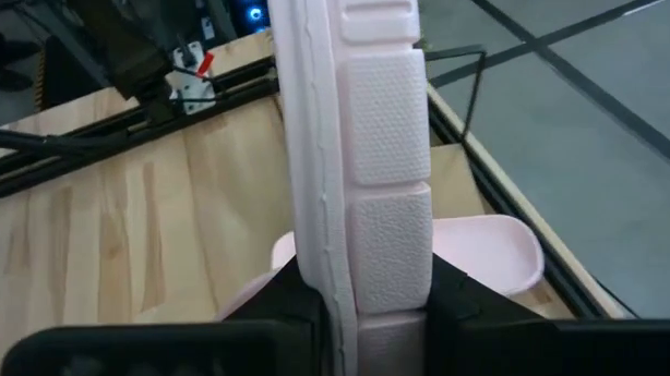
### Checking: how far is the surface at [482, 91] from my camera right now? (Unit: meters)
Somewhere near 1.693 meters.

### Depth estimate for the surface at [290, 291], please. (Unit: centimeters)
I'd estimate 6.9 centimeters.

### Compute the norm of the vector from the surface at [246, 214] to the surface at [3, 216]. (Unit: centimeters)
approx 39.5 centimeters

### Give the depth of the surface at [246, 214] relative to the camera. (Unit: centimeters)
I'd estimate 47.6 centimeters.

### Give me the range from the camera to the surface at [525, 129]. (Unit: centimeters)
It's roughly 153.4 centimeters from the lens.

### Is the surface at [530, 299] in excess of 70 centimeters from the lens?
no

